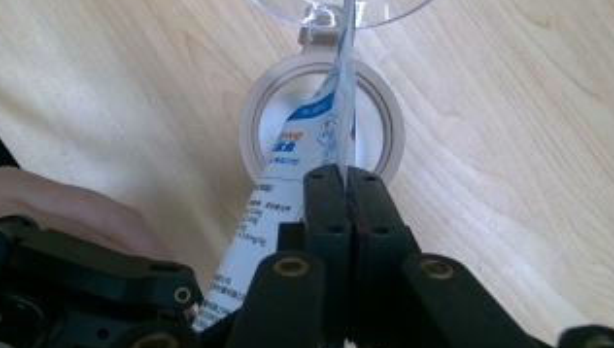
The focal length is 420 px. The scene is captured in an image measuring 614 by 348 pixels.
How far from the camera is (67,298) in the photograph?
13.4 cm

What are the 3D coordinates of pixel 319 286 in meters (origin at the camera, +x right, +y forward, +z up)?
(0.002, 0.068, -0.018)

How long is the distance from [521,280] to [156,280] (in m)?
0.26

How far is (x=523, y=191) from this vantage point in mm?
303

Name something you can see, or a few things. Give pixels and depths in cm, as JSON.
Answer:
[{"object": "jar", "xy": [381, 100], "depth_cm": 20.3}]

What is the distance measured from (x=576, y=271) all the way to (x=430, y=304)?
30.1 cm

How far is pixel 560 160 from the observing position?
1.007 feet

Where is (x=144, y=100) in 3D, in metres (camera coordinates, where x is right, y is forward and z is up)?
(-0.109, 0.283, 0.049)

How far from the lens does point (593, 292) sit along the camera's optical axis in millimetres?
304

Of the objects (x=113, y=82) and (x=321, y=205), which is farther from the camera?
(x=113, y=82)

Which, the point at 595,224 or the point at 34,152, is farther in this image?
the point at 595,224

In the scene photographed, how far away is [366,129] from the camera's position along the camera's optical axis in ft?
0.68

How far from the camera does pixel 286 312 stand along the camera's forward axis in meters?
0.06

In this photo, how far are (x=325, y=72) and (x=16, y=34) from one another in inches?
8.63

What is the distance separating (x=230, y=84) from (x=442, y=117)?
5.89 inches

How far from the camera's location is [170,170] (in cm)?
28.2

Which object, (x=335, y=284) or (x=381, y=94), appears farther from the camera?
(x=381, y=94)

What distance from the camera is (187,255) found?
0.919 feet
